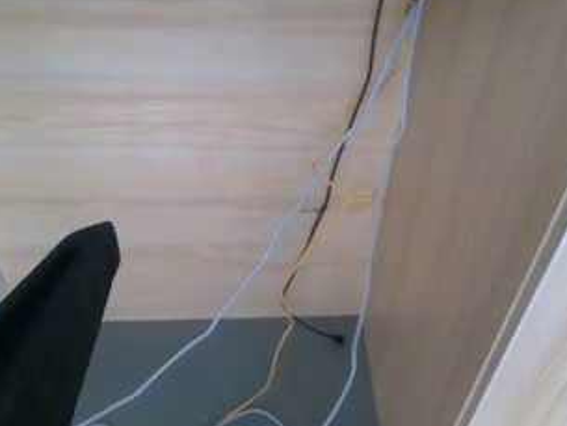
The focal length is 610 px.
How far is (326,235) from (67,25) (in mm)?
538

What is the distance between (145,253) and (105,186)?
0.529ft

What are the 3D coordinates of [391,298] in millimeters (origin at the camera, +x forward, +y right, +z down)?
(1042, 182, 146)

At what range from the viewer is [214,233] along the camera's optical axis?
3.738 feet

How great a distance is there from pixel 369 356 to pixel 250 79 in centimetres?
58.7

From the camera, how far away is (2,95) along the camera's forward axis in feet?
3.13

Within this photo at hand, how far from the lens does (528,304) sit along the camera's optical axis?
551mm

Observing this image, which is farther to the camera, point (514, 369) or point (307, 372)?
point (307, 372)

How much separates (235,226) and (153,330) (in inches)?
12.00

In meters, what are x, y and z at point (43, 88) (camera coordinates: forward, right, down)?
(0.947, -0.345, -0.177)

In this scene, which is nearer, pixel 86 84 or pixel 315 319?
pixel 86 84

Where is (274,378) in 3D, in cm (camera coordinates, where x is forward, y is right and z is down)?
(118.1, -1.7, 31.7)

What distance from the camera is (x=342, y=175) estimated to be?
41.65 inches

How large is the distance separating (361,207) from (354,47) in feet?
0.97

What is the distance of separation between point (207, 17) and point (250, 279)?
0.52 meters

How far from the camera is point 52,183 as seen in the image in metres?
1.06

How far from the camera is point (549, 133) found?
52.5 cm

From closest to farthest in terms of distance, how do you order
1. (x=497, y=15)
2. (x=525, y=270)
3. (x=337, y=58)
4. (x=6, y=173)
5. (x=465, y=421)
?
(x=525, y=270), (x=497, y=15), (x=465, y=421), (x=337, y=58), (x=6, y=173)

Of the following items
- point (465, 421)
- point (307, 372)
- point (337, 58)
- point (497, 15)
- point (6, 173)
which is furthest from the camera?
point (307, 372)

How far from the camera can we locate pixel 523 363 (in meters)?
0.60

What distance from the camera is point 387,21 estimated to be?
2.903 feet

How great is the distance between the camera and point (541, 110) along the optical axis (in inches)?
21.20

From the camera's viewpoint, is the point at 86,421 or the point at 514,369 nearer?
the point at 514,369
